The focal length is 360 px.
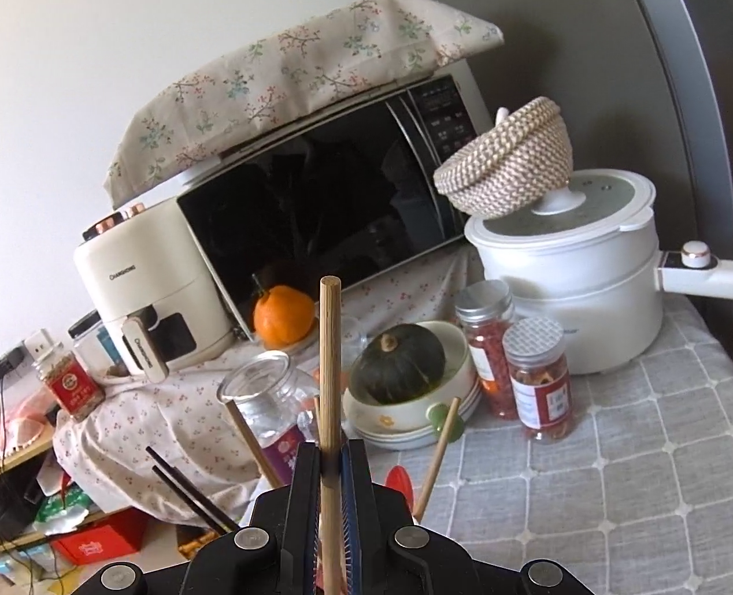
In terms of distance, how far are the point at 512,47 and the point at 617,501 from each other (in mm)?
736

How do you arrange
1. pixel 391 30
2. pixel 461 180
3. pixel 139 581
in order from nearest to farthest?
1. pixel 139 581
2. pixel 461 180
3. pixel 391 30

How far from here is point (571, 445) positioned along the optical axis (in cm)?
37.9

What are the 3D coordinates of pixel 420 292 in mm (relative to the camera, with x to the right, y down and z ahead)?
(93, -10, 730)

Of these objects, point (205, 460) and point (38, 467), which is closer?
point (205, 460)

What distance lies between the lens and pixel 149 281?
2.151 feet

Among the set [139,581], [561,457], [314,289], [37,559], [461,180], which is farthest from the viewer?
[37,559]

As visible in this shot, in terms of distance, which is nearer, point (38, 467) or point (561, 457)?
point (561, 457)

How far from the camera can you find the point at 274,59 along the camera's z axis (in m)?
0.515

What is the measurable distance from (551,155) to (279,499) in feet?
1.413

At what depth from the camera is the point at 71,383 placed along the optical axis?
68.0 centimetres

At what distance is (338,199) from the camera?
0.620 meters

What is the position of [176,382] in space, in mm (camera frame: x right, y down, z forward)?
(-333, 145, 686)

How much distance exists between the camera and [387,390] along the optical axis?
0.460 m

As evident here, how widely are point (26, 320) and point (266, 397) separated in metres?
0.935

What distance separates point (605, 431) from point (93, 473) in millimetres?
849

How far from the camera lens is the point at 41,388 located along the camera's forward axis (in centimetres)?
85.3

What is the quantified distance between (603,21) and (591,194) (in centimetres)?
26.5

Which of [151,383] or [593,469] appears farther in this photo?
[151,383]

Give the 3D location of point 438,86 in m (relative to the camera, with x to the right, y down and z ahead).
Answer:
(0.113, -0.320, 0.585)

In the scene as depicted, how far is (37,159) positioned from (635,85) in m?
1.197

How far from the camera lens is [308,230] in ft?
2.057

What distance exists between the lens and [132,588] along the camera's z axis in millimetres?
55
